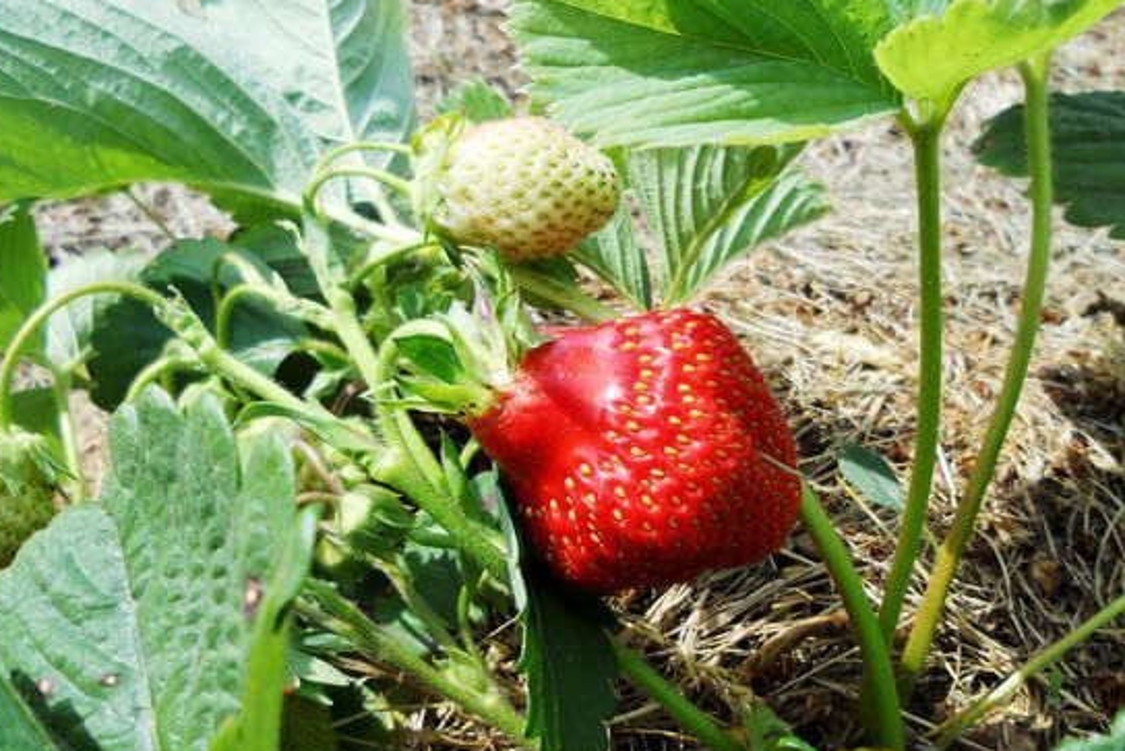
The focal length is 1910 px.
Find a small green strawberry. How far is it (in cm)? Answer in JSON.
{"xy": [524, 189], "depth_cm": 26.3}
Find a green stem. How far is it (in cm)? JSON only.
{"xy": [1014, 373], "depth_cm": 26.8}
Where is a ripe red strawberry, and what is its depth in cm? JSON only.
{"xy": [644, 454], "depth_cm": 24.7}
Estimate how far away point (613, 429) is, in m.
0.249
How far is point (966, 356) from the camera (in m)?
0.337
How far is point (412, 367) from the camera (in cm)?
25.3
